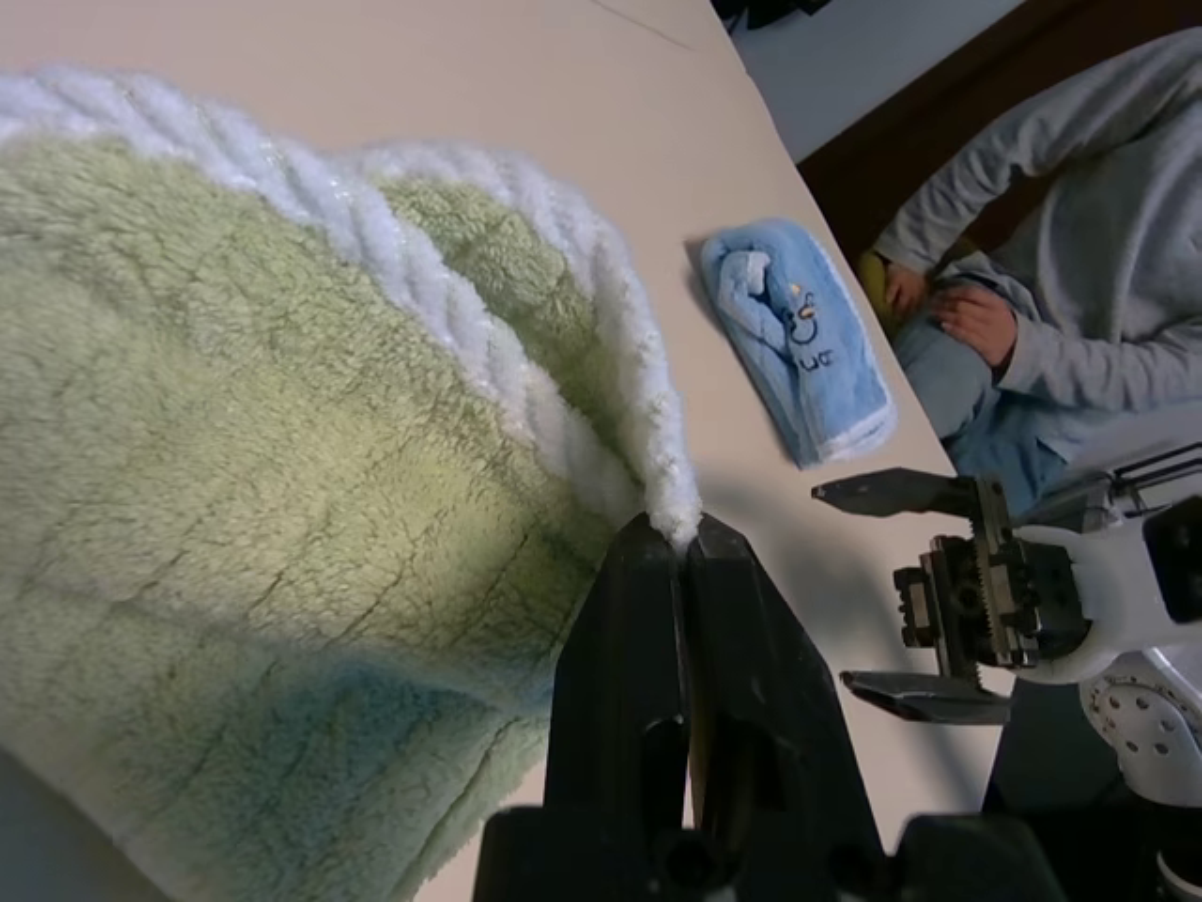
1. Compute the real length of the towel at (x=791, y=320). In centimetres, please.
14.7
2. What's the depth of the towel at (x=791, y=320) in this frame (centimetres)?
41.1
